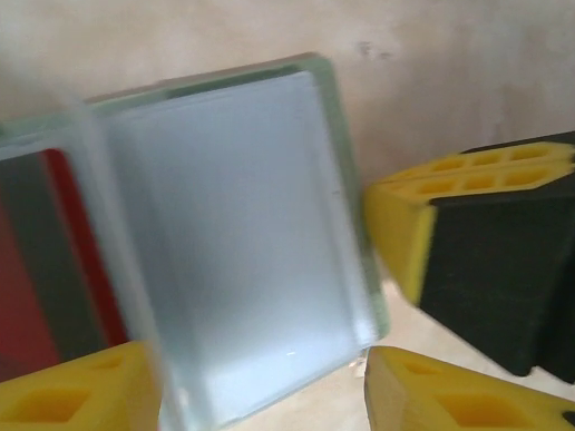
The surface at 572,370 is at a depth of 12.5 centimeters.
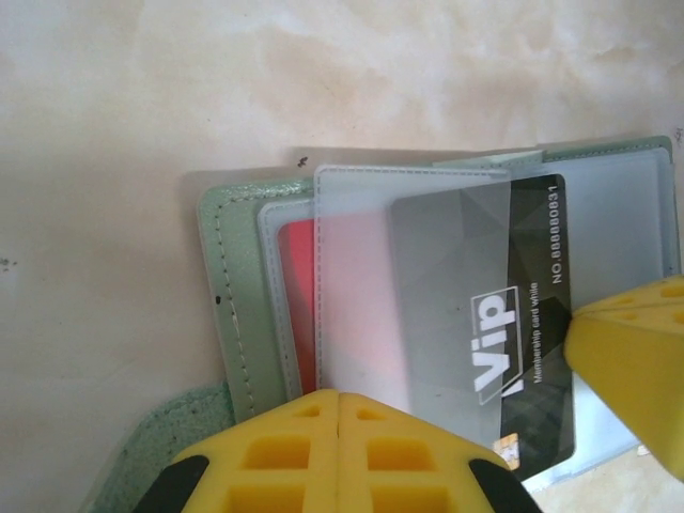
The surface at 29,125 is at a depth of 7.5 centimeters.
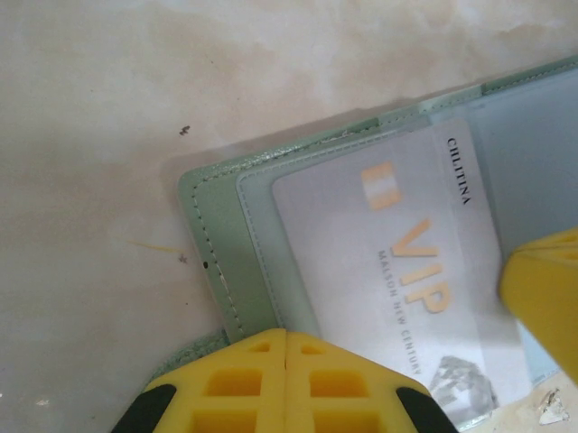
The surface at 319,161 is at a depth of 9.3 centimeters.
